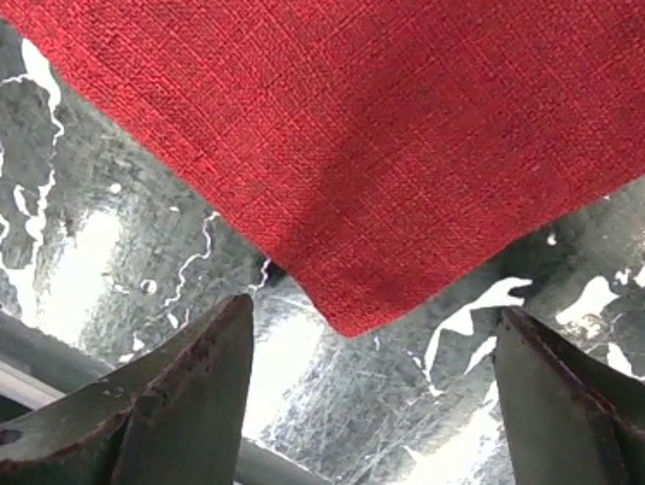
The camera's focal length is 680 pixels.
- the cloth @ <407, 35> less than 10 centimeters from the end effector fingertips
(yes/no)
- Yes.
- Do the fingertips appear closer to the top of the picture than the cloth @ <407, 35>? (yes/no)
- No.
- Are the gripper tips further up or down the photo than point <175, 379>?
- Up.
